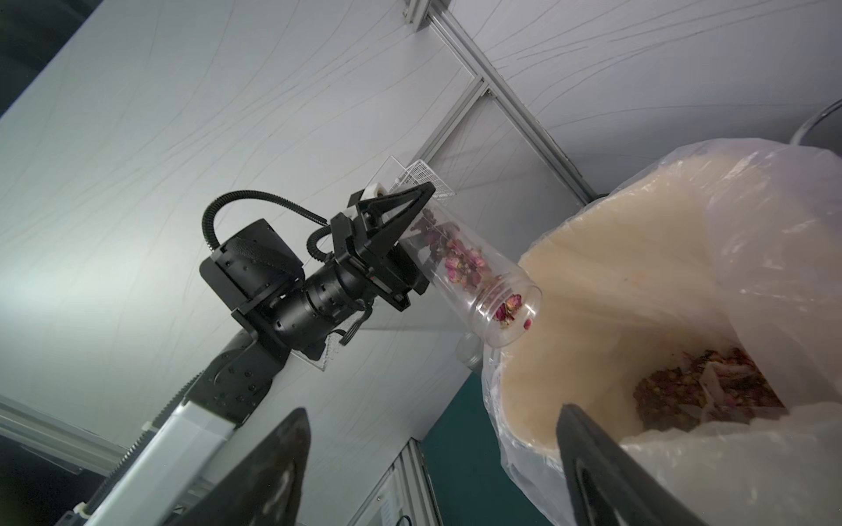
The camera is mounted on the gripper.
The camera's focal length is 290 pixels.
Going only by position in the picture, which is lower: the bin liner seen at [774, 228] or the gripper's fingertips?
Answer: The gripper's fingertips.
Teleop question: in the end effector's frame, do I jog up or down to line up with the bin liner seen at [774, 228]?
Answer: up
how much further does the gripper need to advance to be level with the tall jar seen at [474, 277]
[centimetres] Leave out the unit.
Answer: 14.2
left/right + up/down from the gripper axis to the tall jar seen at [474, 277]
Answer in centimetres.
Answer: right 3.2; down 3.2
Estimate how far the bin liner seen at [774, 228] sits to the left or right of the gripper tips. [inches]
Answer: right 6.3
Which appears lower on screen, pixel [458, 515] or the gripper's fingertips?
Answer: Pixel [458, 515].
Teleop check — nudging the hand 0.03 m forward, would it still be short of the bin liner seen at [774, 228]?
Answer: Yes.
